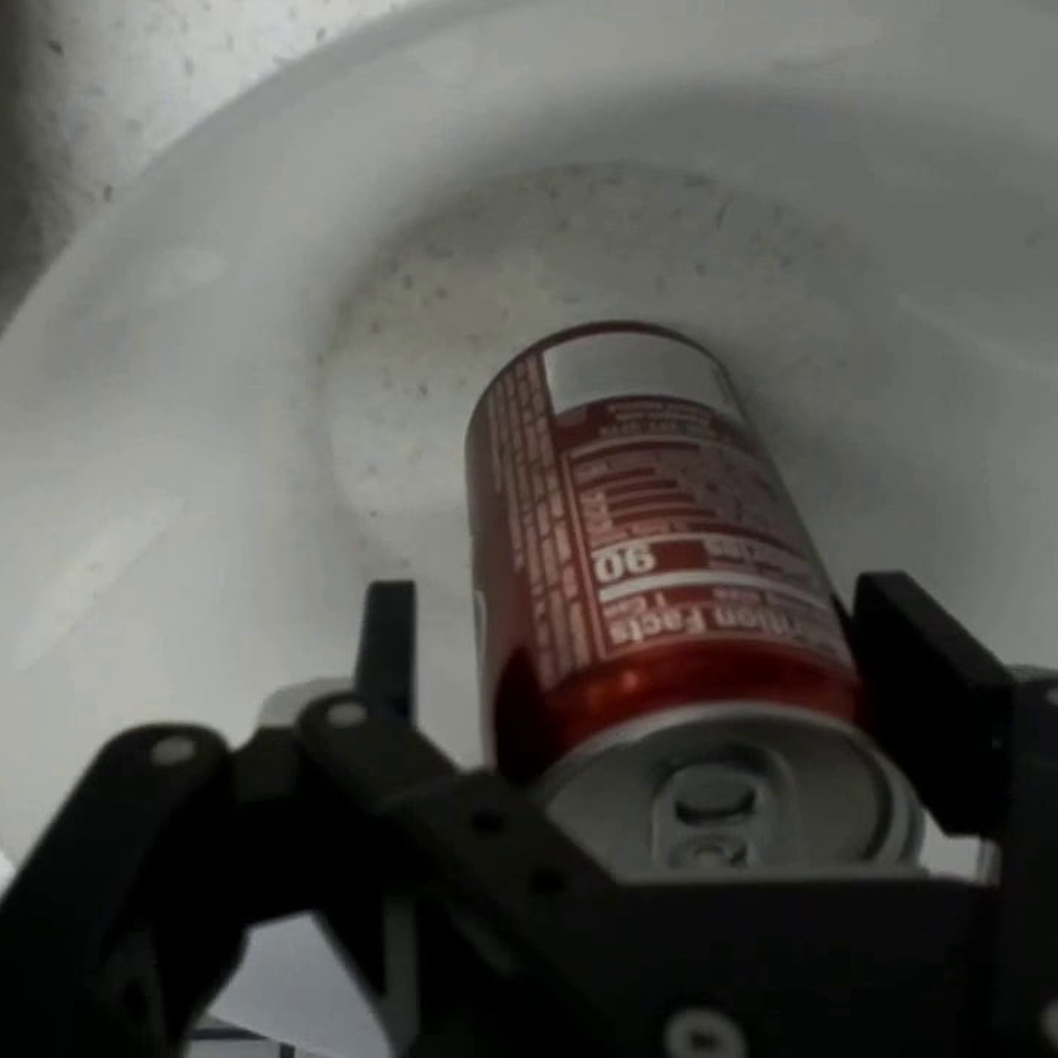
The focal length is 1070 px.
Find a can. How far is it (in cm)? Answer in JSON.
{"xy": [666, 659], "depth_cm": 13.4}
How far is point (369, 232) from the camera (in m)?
0.201
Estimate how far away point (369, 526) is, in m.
0.240
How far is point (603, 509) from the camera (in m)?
0.156
